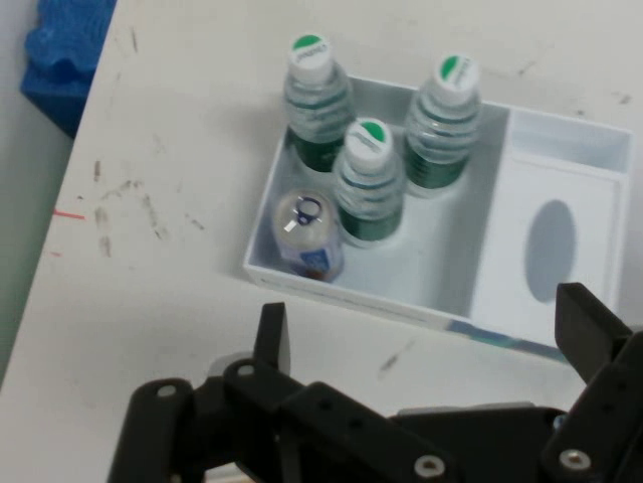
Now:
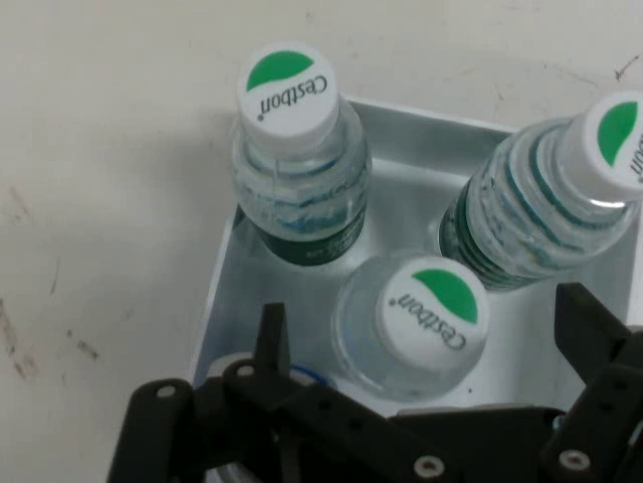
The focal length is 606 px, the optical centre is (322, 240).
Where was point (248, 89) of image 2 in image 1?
[293, 50]
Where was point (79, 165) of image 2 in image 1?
[193, 123]
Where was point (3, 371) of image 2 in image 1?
[148, 236]
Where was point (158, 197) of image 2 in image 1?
[238, 141]
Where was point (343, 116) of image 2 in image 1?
[335, 67]
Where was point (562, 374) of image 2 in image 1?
[474, 240]
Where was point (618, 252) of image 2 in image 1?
[496, 158]
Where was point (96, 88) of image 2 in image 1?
[204, 79]
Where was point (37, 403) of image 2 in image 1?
[168, 253]
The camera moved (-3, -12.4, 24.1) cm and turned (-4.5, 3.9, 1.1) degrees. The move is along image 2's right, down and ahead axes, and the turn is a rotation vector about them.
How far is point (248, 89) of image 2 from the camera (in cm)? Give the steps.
In image 1: (293, 50)
Lens distortion: small
With the camera's turn undone = (293, 50) rotated by (4.5, -3.9, -1.1) degrees = (246, -4)
Disparity in y = -4 - 89 = -93 px
Pixels from centre = -4 - 240 = -244 px
Depth = (focal length * move down - pixels from centre * move ahead) / disparity = (606 * (-12.4) - (-244) * 24.1) / (-93) = (-7514.4 - (-5880.4)) / (-93) = -1634 / (-93) = 17.6 cm
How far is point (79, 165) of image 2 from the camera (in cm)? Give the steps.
In image 1: (193, 123)
Lens distortion: small
With the camera's turn undone = (193, 123) rotated by (4.5, -3.9, -1.1) degrees = (144, 73)
Disparity in y = 73 - 165 = -92 px
Pixels from centre = 73 - 240 = -167 px
Depth = (focal length * move down - pixels from centre * move ahead) / disparity = (606 * (-12.4) - (-167) * 24.1) / (-92) = (-7514.4 - (-4024.7)) / (-92) = -3489.7 / (-92) = 37.9 cm
